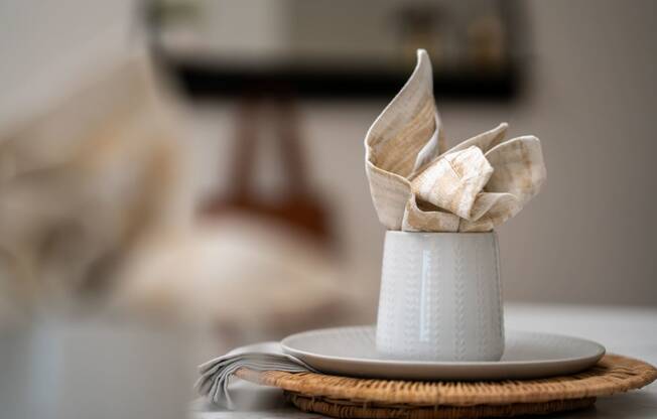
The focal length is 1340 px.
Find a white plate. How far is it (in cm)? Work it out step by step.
Position in the image: (375, 366)
Edges: (284, 351), (596, 360)
Size in the image = √((596 - 284)² + (360 - 351)²) = 312 px
Physical size ≈ 20.6 cm
Distance = focal length × physical size / size in the image = 1340 × 20.6 / 312 = 88.5 cm
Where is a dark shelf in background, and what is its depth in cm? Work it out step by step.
Position in the image: (331, 83)
Edges: (161, 64), (515, 86)
Size in the image = √((515 - 161)² + (86 - 64)²) = 355 px
Physical size ≈ 86.8 cm
Distance = focal length × physical size / size in the image = 1340 × 86.8 / 355 = 327.6 cm
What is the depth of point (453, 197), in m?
0.864
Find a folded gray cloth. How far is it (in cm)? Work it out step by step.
Position in the image: (240, 360)
Edges: (194, 385), (301, 361)
Size in the image = √((301 - 194)² + (385 - 361)²) = 110 px
Physical size ≈ 7.1 cm
Distance = focal length × physical size / size in the image = 1340 × 7.1 / 110 = 86.5 cm
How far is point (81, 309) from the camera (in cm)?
54.7
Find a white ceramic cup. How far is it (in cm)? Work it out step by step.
Position in the image: (440, 297)
Edges: (436, 233), (444, 360)
Size in the image = √((444 - 436)² + (360 - 233)²) = 127 px
Physical size ≈ 8.4 cm
Distance = focal length × physical size / size in the image = 1340 × 8.4 / 127 = 88.6 cm
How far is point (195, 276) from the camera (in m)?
0.581
